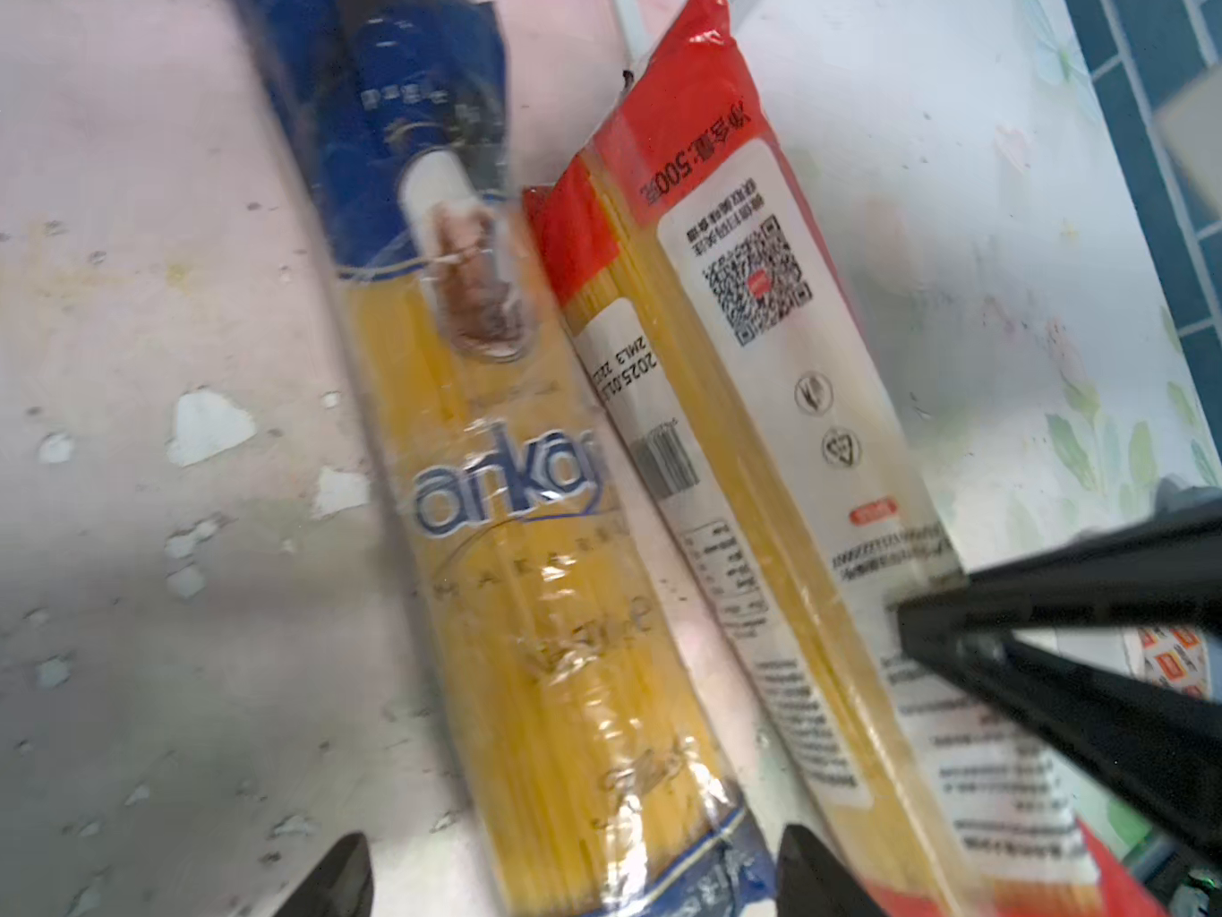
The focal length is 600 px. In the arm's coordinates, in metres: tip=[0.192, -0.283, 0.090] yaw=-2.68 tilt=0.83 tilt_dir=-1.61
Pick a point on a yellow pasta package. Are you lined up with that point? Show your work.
Yellow pasta package: at (626, 843)
Where the gripper would land if lowered vertically: (459, 769)
Gap right in the image ≈ 0.035 m
Gap up in the image ≈ -0.014 m
Image right, in the arm's axes = (cos(yaw), sin(yaw)) = (cos(-2.68), sin(-2.68)) = (-0.895, -0.445)
Image up, in the arm's axes = (-sin(yaw), cos(yaw)) = (0.445, -0.895)
Move = gap right × image right + gap up × image up = 0.035 × (-0.895, -0.445) + (-0.014) × (0.445, -0.895) = (-0.038, -0.003) m
Goal = tip + move = (0.192, -0.283) + (-0.038, -0.003) = (0.154, -0.286) m
Distance to move = √((-0.038)² + (-0.003)²) = 0.038 m
Lined up (within 0.02 m)? 0.038 ≥ 0.02, so no
